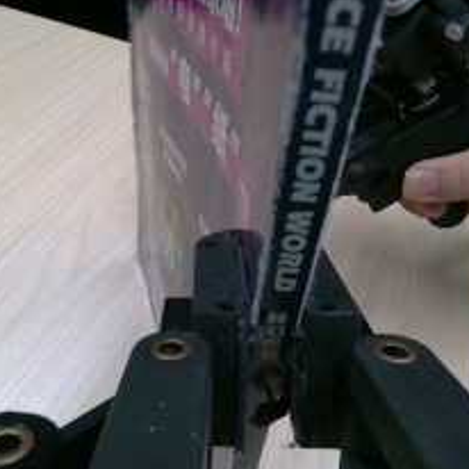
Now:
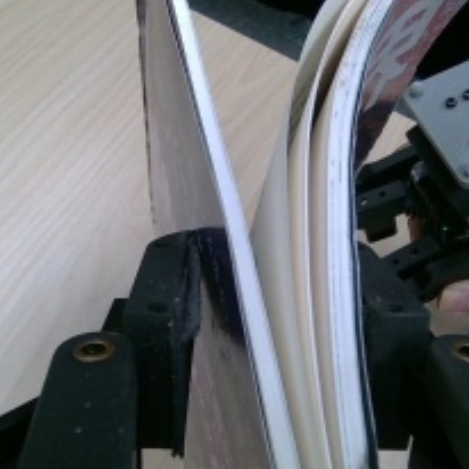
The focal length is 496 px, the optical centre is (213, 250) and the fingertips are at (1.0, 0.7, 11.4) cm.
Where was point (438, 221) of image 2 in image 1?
[393, 102]
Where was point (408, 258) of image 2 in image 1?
[368, 142]
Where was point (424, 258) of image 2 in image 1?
[384, 136]
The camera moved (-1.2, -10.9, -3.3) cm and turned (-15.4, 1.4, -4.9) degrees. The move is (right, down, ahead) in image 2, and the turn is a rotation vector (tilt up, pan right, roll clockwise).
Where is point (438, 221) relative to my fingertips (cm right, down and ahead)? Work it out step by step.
Same point in image 1: (393, 102)
Lens distortion: small
Corrected for the turn = (393, 102) rotated by (15.4, -1.4, 4.9) degrees = (420, -39)
Disparity in y = -39 − 221 = -260 px
Pixels from centre = -39 − 250 = -289 px
Depth = (focal length × move down − pixels from centre × move ahead) / disparity = (496 × (-10.9) − (-289) × (-3.3)) / (-260) = (-5406.4 − 953.7) / (-260) = -6360.1 / (-260) = 24.5 cm
Right of the camera = (x − centre x) × depth / focal length = (438 − 213) × 24.5 / 496 = 11.1 cm
Down from the camera = (y − centre y) × depth / focal length = (221 − 250) × 24.5 / 496 = -1.4 cm
Offset = (right, down, depth) − fingertips = (11.1, -1.4, 24.5) − (1.0, 0.7, 11.4) = (10.1, -2.1, 13.1) cm
Is that point where the fingertips would close? no
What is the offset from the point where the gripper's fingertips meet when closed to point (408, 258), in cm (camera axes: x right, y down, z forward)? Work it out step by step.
Same point in image 1: (368, 142)
Lens distortion: small
Corrected for the turn = (368, 142) rotated by (15.4, -1.4, 4.9) degrees = (385, 7)
Disparity in y = 7 − 258 = -251 px
Pixels from centre = 7 − 250 = -243 px
Depth = (focal length × move down − pixels from centre × move ahead) / disparity = (496 × (-10.9) − (-243) × (-3.3)) / (-251) = (-5406.4 − 801.9) / (-251) = -6208.3 / (-251) = 24.7 cm
Right of the camera = (x − centre x) × depth / focal length = (408 − 213) × 24.7 / 496 = 9.7 cm
Down from the camera = (y − centre y) × depth / focal length = (258 − 250) × 24.7 / 496 = 0.4 cm
Offset = (right, down, depth) − fingertips = (9.7, 0.4, 24.7) − (1.0, 0.7, 11.4) = (8.7, -0.3, 13.3) cm
Is that point where the fingertips would close? no
